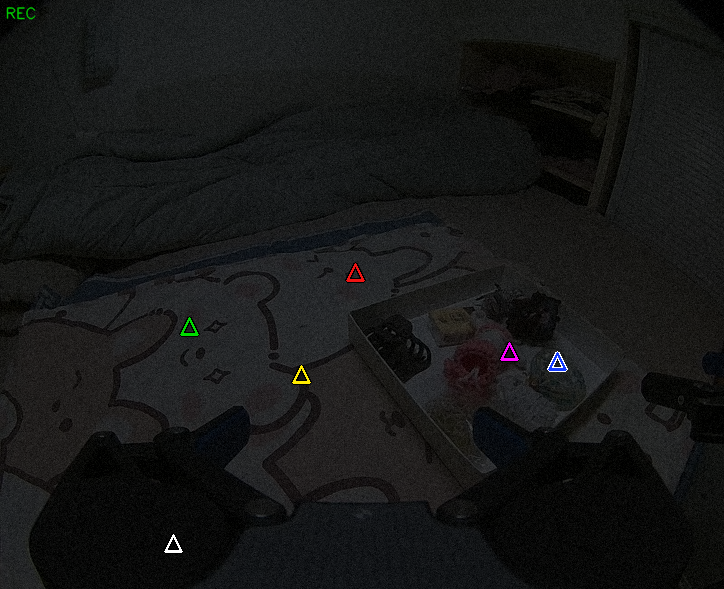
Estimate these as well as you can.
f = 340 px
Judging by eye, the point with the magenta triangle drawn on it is 42 centimetres from the camera.
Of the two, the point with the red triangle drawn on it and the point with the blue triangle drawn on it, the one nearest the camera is the point with the blue triangle drawn on it.
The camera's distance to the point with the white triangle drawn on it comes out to 4 centimetres.
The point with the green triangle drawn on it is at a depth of 48 centimetres.
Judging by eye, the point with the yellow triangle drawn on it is 42 centimetres from the camera.
